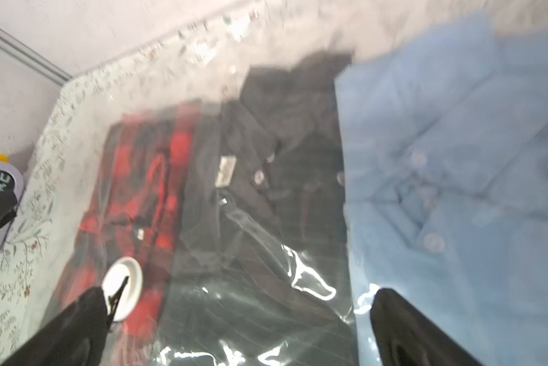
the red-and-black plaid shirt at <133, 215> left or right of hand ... Left.
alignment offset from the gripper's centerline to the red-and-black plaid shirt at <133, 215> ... 16 cm left; 17 cm down.
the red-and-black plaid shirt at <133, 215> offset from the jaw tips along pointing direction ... 25 cm.
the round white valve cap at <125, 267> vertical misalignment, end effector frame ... 20 cm down.
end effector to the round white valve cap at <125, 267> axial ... 19 cm.
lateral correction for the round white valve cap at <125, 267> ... Left.
